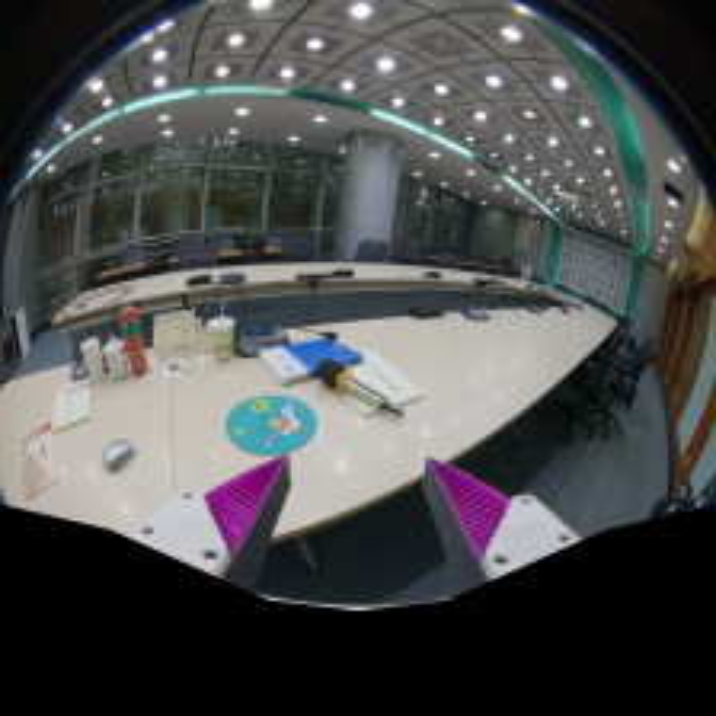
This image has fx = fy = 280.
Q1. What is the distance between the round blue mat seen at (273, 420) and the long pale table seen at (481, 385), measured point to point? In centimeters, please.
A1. 69.2cm

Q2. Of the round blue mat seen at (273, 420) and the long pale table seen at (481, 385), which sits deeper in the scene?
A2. The long pale table

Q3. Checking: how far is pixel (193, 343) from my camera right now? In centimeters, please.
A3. 86.4cm

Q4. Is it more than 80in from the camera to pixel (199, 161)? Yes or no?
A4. Yes

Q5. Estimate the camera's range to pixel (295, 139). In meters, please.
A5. 3.990m

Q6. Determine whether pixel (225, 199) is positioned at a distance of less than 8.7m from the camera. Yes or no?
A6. Yes

